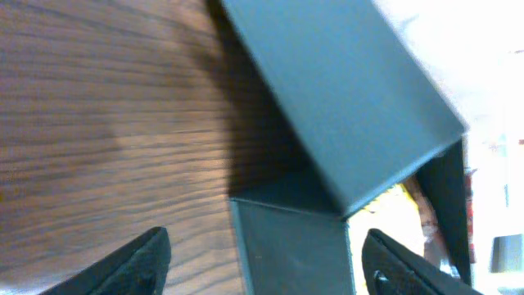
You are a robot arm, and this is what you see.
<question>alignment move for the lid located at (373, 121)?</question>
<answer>right 59 mm and up 23 mm</answer>
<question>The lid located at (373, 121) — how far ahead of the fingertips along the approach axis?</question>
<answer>61 mm</answer>
